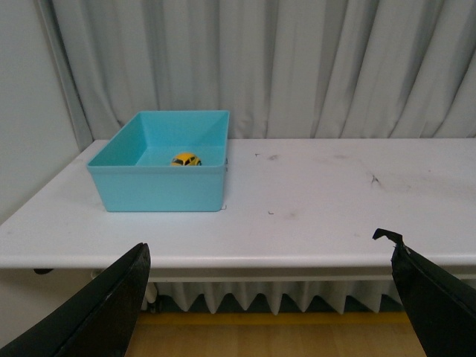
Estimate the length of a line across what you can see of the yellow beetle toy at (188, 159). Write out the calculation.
Actual span ~ 6.3 cm
Edge pixels: (172, 159), (200, 159)
Apparent span = 200 - 172 = 28 px
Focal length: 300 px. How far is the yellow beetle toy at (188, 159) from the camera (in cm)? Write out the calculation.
Depth = focal length * actual span / apparent span = 300 * 6.3 / 28 = 67.5 cm
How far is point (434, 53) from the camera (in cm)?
67.8
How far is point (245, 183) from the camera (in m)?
0.653
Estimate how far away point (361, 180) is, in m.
0.670
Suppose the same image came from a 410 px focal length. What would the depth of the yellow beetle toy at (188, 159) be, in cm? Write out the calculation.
Depth = focal length * actual span / apparent span = 410 * 6.3 / 28 = 92.2 cm
